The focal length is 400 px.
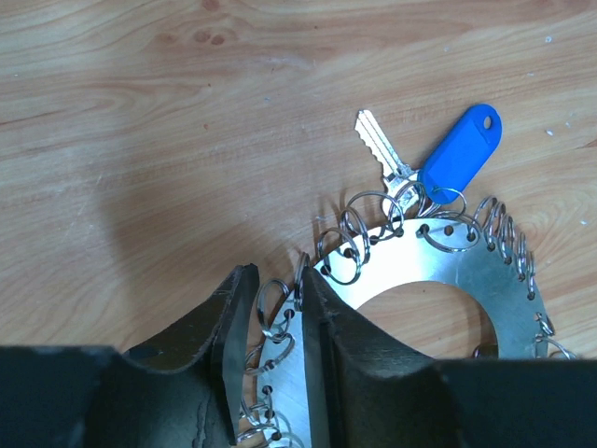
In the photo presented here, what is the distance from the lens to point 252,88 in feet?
0.462

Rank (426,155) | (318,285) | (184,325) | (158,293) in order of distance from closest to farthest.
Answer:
1. (184,325)
2. (318,285)
3. (158,293)
4. (426,155)

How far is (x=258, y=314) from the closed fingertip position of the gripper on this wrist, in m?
0.021

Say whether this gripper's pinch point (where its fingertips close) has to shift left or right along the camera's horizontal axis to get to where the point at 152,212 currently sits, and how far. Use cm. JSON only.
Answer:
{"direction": "left", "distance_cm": 4.2}

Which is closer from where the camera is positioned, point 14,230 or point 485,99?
point 14,230

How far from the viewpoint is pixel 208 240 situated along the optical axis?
0.481ft

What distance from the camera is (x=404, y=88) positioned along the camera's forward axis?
0.161 m

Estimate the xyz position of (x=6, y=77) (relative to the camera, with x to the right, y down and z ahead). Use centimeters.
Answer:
(-8.8, -4.4, 11.6)

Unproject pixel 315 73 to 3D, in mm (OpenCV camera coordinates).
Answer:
(6, -55, 148)

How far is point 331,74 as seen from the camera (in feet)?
0.492

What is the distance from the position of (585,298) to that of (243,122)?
20.7 centimetres

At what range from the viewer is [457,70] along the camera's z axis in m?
0.168

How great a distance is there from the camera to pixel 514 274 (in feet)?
0.608

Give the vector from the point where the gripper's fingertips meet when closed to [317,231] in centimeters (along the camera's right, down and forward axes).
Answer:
(1.6, -1.6, 1.2)

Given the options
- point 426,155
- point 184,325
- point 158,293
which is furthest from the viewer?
point 426,155

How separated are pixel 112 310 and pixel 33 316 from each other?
0.083 ft

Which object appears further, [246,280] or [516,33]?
[516,33]

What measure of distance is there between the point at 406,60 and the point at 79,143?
123 millimetres

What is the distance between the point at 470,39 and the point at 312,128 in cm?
7.7

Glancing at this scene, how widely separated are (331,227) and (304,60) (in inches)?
2.50

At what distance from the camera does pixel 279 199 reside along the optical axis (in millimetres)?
153

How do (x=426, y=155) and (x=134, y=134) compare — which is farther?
(x=426, y=155)

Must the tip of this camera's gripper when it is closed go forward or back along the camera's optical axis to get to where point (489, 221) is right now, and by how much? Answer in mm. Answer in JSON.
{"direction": "forward", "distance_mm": 35}

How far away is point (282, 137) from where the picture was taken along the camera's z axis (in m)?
0.148

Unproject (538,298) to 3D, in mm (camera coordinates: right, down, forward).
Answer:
(111, 34, 190)

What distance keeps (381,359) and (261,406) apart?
0.110 metres

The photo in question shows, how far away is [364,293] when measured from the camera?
0.555 feet
